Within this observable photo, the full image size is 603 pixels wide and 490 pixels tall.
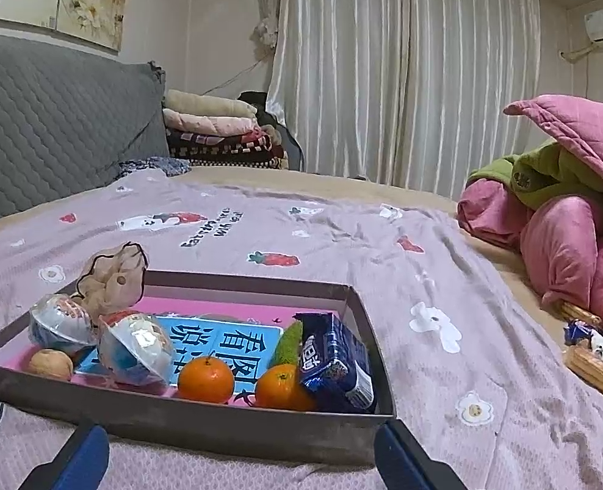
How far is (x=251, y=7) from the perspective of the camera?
2.575 metres

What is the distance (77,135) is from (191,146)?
88.8cm

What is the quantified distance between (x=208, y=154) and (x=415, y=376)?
1917 mm

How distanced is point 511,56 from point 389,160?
1504 mm

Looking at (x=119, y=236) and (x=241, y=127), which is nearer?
(x=119, y=236)

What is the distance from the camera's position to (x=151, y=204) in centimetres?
81.8

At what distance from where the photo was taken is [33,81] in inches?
34.34

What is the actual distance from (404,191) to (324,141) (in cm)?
142.0

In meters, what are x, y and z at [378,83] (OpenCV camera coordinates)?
(0.613, -1.257, 2.665)

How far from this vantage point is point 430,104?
266.9 centimetres

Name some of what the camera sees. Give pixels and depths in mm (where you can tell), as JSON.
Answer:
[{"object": "shallow grey tray", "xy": [186, 423], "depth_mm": 189}, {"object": "small basket", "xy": [599, 362]}, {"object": "blue snack packet", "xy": [333, 362], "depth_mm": 201}, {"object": "walnut", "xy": [50, 363], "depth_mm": 209}, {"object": "blue card", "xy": [229, 343], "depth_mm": 315}, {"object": "mesh pouch", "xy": [113, 276]}]

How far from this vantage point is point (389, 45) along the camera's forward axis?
257.1cm

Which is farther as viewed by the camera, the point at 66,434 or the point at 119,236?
the point at 119,236

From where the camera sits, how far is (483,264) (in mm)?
660

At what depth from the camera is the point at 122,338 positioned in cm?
21.8

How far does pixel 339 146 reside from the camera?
2.869m

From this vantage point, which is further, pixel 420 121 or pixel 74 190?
pixel 420 121

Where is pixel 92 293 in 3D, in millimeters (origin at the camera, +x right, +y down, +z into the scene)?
(-200, 41, 318)
